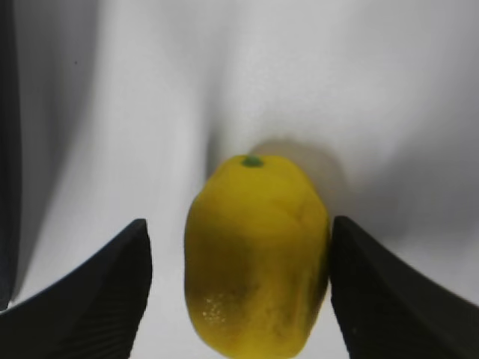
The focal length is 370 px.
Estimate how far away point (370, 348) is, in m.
0.088
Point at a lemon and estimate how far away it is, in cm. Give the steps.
Pixel: (257, 231)
Endpoints: (185, 257), (325, 257)
Apparent span = 325 - 185 = 140 px
Real span: about 4.2 cm
Depth = focal length * real span / apparent span = 370 * 4.2 / 140 = 11.1 cm
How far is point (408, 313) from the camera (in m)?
0.069
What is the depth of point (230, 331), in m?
0.103
